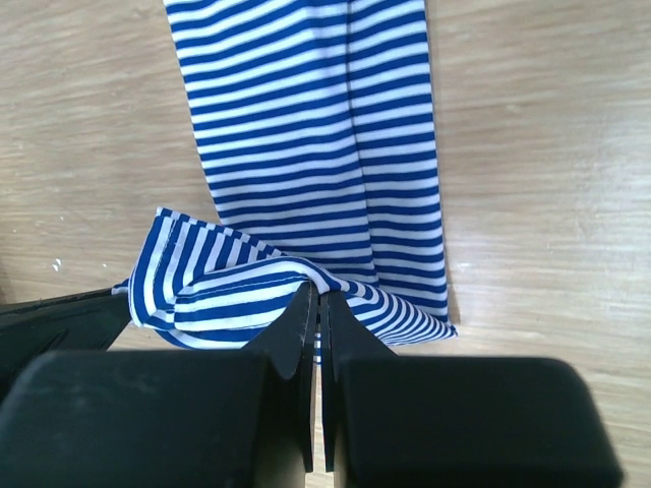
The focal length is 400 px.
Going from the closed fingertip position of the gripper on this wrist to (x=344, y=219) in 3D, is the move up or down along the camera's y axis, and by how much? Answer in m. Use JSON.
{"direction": "up", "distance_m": 0.033}

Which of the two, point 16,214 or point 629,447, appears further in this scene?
point 16,214

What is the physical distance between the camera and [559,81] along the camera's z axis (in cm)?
18.8

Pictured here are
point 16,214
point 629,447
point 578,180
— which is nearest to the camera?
point 578,180

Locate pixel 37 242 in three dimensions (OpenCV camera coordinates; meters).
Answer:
(-0.288, -0.001, 0.391)

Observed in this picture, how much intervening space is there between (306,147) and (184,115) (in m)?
0.101

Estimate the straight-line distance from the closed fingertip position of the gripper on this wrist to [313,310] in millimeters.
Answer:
37

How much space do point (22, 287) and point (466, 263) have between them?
0.457m

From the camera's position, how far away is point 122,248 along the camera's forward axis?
0.346 meters

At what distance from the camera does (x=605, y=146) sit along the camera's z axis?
0.619 feet

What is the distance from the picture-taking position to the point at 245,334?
175 millimetres

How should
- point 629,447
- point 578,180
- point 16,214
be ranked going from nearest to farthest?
point 578,180 → point 629,447 → point 16,214

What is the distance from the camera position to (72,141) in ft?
1.072

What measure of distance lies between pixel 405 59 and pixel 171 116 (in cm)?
16.9

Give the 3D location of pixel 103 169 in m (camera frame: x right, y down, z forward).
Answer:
(-0.183, -0.061, 0.324)

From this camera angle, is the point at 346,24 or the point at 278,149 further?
the point at 278,149

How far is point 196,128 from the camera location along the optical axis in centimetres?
26.4

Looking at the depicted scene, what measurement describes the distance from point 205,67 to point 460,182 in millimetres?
169

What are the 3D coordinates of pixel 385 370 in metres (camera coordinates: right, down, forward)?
(0.005, 0.011, 0.034)

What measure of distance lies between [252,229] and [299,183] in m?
0.049

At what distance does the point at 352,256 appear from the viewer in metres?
0.250

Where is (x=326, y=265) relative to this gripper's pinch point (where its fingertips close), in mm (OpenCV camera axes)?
(2, -4, 110)

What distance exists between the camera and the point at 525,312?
0.229 metres

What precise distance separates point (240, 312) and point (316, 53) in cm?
14.3

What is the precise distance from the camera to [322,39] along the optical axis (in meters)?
0.212

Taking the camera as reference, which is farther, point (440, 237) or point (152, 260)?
point (440, 237)

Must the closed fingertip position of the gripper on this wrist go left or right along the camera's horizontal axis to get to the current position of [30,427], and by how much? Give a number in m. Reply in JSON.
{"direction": "left", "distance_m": 0.021}
